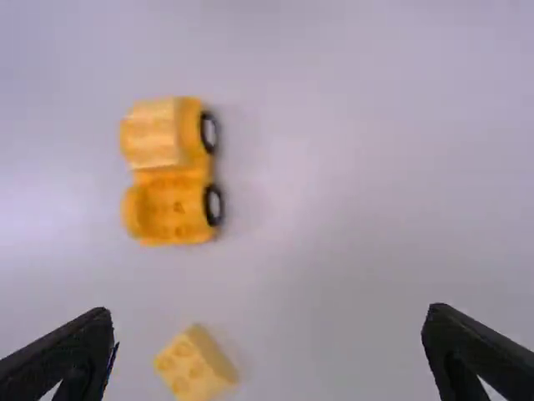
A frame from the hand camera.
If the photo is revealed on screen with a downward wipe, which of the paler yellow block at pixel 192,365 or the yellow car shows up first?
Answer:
The yellow car
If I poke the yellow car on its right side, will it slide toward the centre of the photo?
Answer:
No
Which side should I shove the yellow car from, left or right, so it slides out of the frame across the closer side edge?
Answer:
Right
